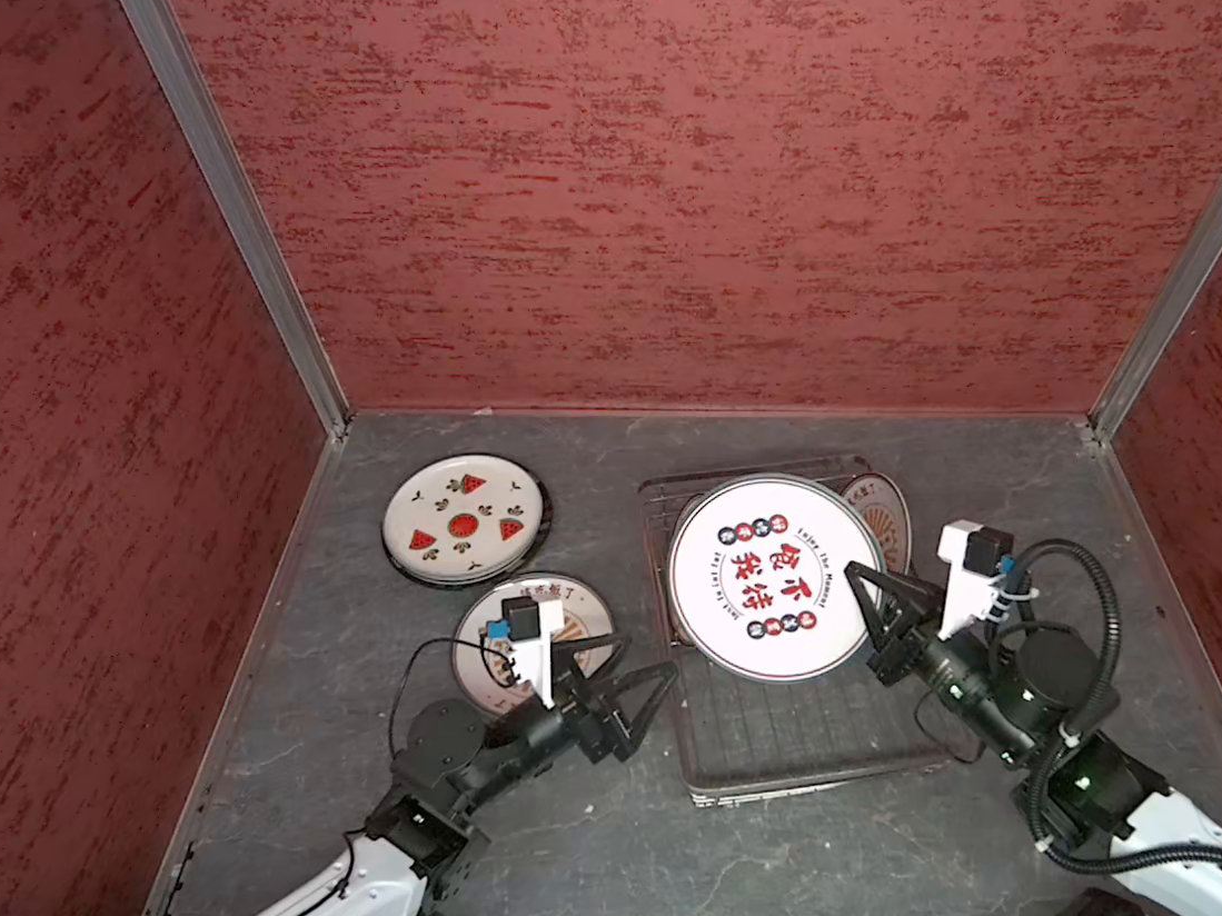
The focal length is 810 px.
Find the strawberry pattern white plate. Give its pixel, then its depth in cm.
(455, 517), 108.3 cm
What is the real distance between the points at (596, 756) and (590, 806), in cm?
22.7
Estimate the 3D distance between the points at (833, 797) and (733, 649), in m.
0.243
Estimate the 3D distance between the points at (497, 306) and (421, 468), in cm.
24.9
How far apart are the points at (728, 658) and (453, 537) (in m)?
0.466
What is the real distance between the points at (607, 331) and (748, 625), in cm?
55.9
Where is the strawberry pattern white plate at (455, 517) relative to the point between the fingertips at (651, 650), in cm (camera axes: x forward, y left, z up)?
34.3, 27.9, 11.2
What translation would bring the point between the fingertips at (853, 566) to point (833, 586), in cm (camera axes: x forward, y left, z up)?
0.8, 1.7, -1.9
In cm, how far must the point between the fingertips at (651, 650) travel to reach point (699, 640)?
5.1
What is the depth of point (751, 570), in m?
0.750
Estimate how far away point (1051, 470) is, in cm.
119.3
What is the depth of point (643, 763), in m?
0.899
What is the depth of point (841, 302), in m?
1.120
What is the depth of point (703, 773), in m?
0.892
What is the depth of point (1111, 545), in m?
1.105
